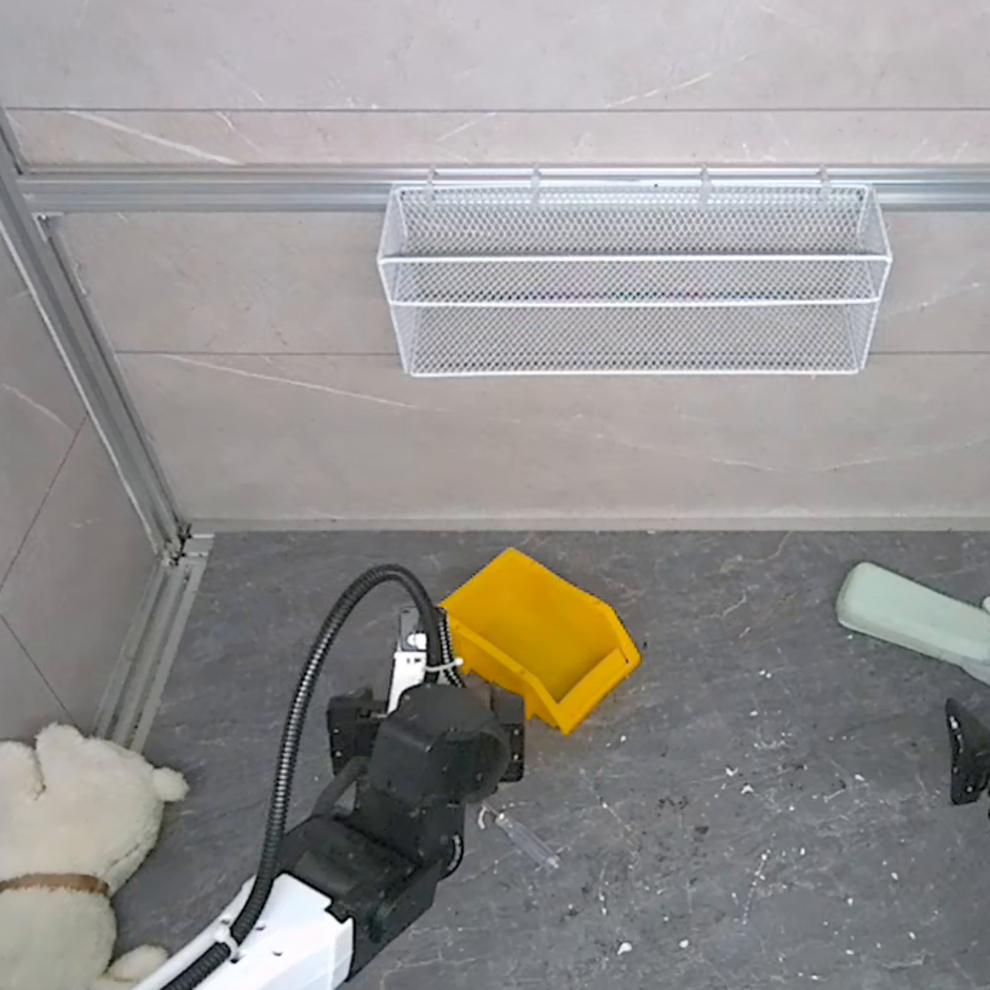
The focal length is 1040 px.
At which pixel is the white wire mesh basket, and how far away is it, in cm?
(460, 297), 95.8 cm
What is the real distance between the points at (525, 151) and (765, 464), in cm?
45.0
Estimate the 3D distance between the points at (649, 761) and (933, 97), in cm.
65.2
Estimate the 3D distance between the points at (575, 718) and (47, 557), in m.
0.54
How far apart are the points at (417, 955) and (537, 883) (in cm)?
12.1
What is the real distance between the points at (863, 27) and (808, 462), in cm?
47.0
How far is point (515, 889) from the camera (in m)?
0.94
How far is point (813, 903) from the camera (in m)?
0.94
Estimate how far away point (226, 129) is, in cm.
90.7
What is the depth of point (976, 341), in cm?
108.5
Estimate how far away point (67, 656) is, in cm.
105.8
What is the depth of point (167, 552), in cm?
126.2
